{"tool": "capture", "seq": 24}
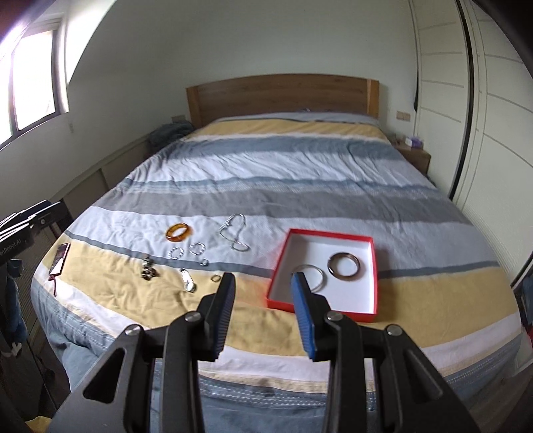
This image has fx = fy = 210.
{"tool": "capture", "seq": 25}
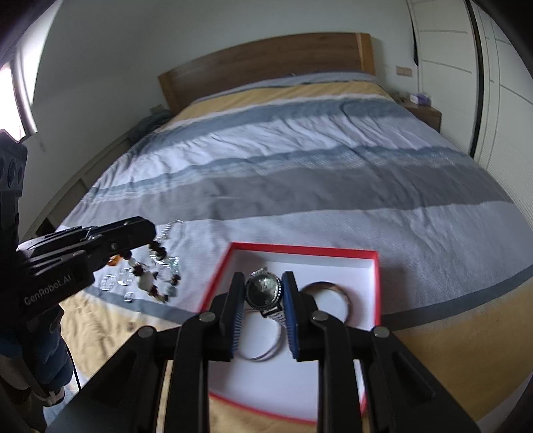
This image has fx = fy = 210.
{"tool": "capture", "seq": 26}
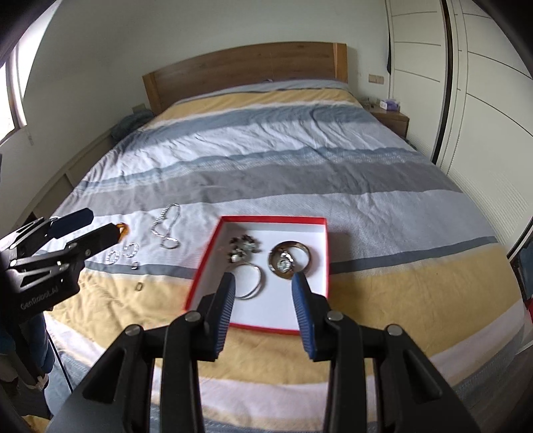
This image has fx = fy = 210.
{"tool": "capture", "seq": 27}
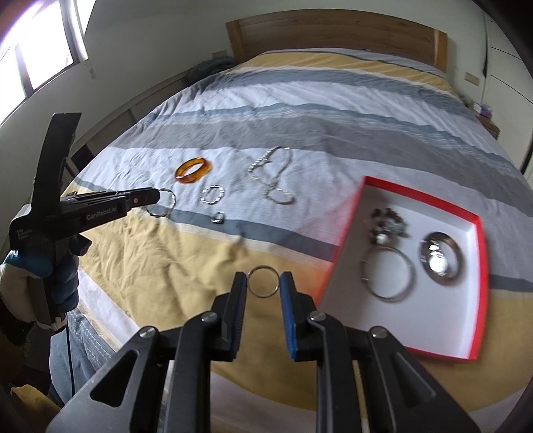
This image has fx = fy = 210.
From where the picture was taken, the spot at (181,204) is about 33.7 cm away.
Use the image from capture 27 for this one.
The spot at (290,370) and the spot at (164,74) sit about 203.0 cm from each other.
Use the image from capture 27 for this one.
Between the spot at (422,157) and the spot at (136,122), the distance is 176.2 cm.
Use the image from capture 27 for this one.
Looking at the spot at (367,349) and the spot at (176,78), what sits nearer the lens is the spot at (367,349).
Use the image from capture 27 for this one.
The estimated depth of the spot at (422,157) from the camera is 30.8 cm.
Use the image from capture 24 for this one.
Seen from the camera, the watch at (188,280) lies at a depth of 43.0 cm.
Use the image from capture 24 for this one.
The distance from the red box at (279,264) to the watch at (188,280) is 20.8 cm.
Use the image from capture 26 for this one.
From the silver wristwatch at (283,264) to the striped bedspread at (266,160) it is 37.7 cm.
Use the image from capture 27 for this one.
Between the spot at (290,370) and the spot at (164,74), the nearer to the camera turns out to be the spot at (290,370).
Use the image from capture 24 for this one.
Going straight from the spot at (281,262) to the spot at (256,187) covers 36.8 cm.
